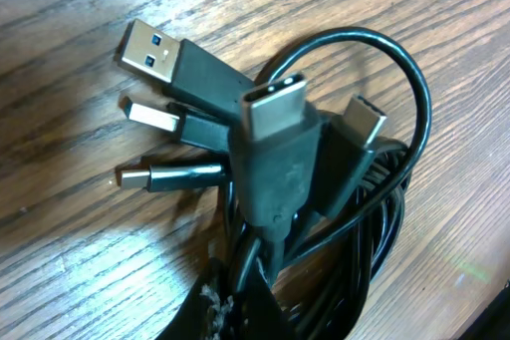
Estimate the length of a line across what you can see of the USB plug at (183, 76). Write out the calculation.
Real span ≈ 1.5 cm
Edge pixels: (174, 98), (197, 46)
Span in pixels = sqrt((197 - 174)^2 + (98 - 46)^2) = 57 px
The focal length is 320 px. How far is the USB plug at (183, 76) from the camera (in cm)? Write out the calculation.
Depth = focal length * real span / span in pixels = 320 * 1.5 / 57 = 8.4 cm
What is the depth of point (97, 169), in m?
0.089
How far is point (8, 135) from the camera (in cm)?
7.5
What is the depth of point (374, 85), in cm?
13.5
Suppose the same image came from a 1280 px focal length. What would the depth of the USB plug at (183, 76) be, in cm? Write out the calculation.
Depth = focal length * real span / span in pixels = 1280 * 1.5 / 57 = 33.7 cm
